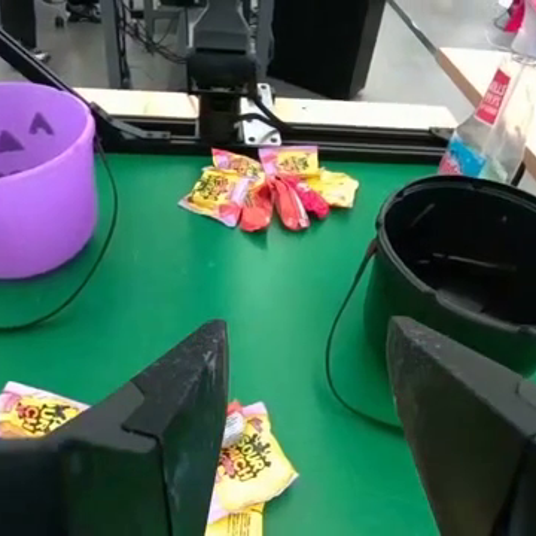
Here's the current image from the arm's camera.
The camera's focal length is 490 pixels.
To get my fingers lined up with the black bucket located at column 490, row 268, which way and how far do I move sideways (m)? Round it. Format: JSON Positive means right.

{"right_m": 0.21}

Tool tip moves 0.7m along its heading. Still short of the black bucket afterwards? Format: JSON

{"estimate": false}

